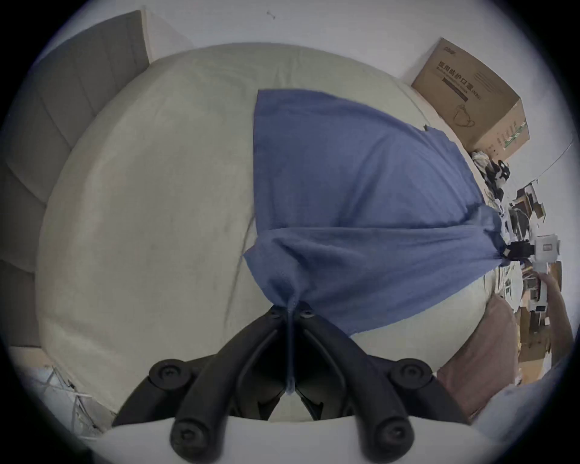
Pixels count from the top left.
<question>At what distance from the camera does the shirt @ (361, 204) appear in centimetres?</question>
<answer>20.9 cm</answer>
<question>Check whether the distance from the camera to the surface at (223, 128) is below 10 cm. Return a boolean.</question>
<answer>false</answer>
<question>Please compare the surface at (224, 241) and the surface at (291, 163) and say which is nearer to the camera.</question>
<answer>the surface at (224, 241)</answer>
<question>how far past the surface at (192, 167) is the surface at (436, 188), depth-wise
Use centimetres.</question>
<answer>6.8 cm</answer>
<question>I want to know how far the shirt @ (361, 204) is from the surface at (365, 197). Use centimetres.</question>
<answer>1.5 cm</answer>
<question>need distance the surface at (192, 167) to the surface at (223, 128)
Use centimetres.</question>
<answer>7.9 cm</answer>
